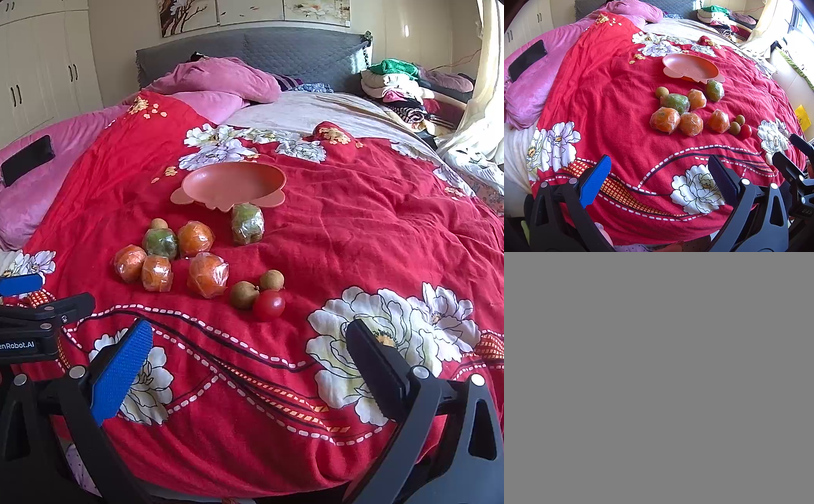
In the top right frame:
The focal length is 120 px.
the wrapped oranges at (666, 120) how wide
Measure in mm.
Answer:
44
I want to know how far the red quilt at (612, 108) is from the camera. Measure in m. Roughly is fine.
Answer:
0.21
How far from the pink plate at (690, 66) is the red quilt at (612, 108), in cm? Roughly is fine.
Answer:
24
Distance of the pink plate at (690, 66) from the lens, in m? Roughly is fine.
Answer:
0.31
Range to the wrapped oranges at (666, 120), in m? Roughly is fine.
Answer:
0.18
